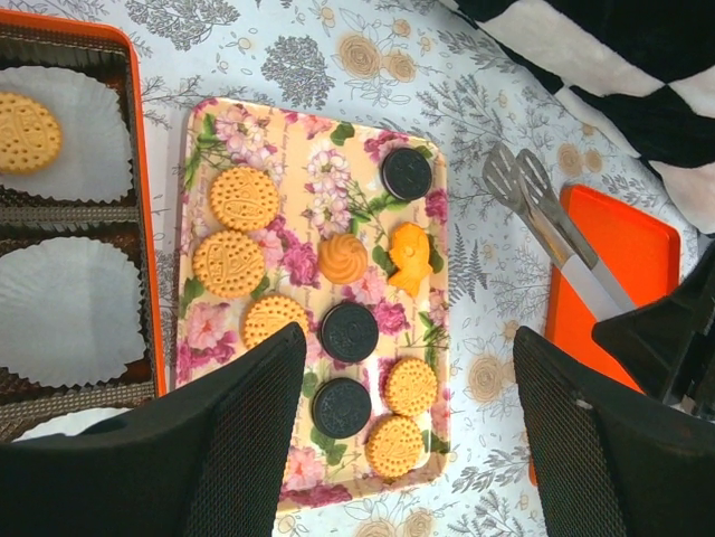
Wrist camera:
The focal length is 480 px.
<question>Working up from the photo's lower edge, would the black cookie at (341,407) be met later than the round tan cookie at (229,257)?
[a] no
[b] yes</question>
<answer>a</answer>
<question>From the wrist camera's view, which side of the round tan cookie at (229,257) faces toward the gripper: left or right?
[a] left
[b] right</question>
<answer>b</answer>
<question>If you were moving the round tan cookie at (229,257) instead, would you move it left or right, as the camera sees it, to put it dead centre?
[a] right
[b] left</question>
<answer>a</answer>
